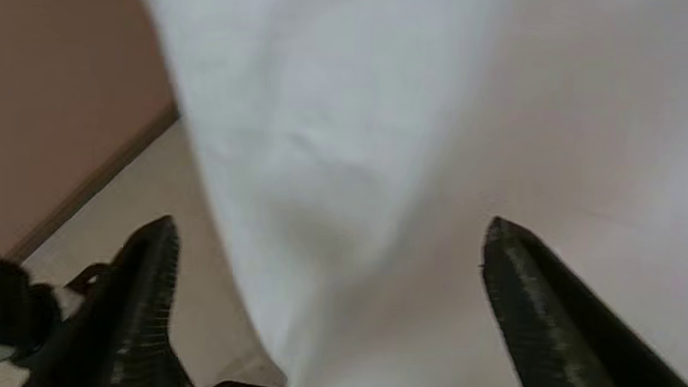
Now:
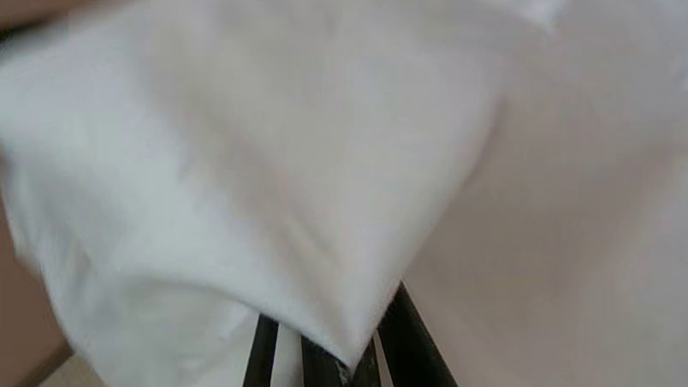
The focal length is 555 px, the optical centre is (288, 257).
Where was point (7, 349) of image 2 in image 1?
[5, 214]
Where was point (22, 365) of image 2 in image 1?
[22, 230]
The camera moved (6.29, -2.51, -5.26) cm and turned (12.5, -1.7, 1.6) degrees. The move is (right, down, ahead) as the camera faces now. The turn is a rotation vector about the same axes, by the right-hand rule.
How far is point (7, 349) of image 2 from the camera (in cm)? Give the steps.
Same point in image 1: (5, 214)
Lens distortion: small
With the camera's turn undone = (5, 214) rotated by (-12.5, 1.7, -1.6) degrees = (24, 343)
Shift in x = 24 − 7 = 17 px
Pixels from centre = 24 − 288 = -264 px
Depth = (focal length × move right − pixels from centre × move ahead) ÷ shift = (555 × 6.29 − (-264) × (-5.26)) ÷ 17 = (3490.95 − 1388.64) ÷ 17 = 2102.31 ÷ 17 = 123.7 cm
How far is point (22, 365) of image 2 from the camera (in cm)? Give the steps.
Same point in image 1: (22, 230)
Lens distortion: small
With the camera's turn undone = (22, 230) rotated by (-12.5, 1.7, -1.6) degrees = (39, 359)
Shift in x = 39 − 22 = 17 px
Pixels from centre = 39 − 288 = -249 px
Depth = (focal length × move right − pixels from centre × move ahead) ÷ shift = (555 × 6.29 − (-249) × (-5.26)) ÷ 17 = (3490.95 − 1309.74) ÷ 17 = 2181.21 ÷ 17 = 128.3 cm
